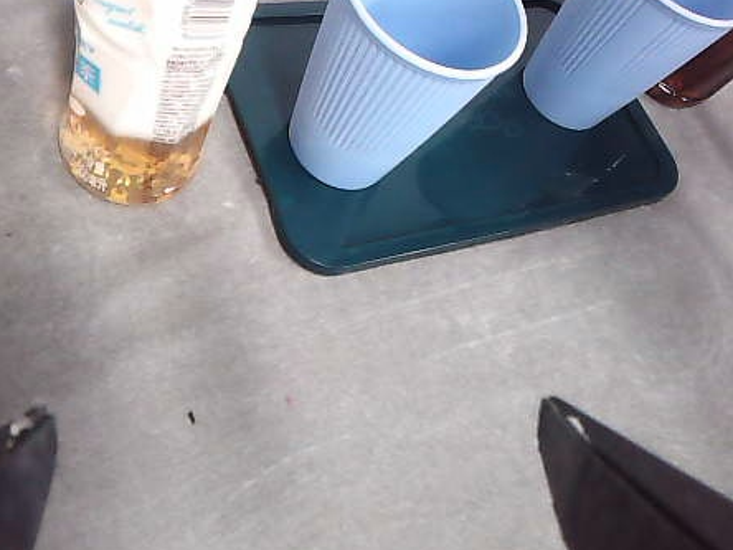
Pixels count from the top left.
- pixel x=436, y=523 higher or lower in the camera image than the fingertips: Lower.
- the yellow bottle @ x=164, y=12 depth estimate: 0.247 metres.
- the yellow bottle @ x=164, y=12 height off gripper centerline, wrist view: Up: 0.056 metres.
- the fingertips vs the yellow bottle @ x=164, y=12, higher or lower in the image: Lower.
